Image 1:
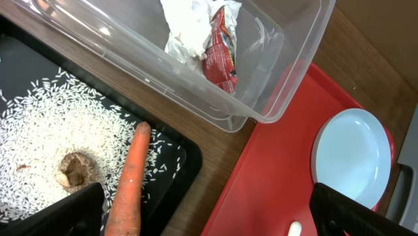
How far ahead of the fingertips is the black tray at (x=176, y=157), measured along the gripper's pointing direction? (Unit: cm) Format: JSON {"value_cm": 15.9}
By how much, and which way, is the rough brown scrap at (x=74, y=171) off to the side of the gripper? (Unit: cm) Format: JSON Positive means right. {"right_cm": -13.9}
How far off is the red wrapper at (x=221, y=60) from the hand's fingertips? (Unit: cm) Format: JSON {"value_cm": 18.1}
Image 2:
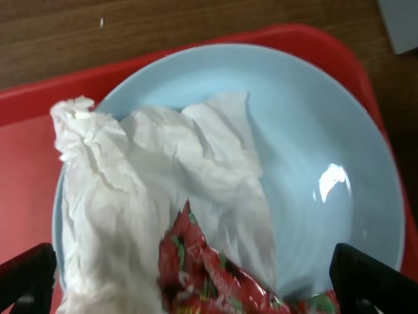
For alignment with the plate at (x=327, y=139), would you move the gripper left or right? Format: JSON {"value": "right"}
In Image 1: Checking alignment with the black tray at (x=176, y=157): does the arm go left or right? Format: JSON {"value": "left"}
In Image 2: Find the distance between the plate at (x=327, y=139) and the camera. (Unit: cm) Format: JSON {"value_cm": 16.4}
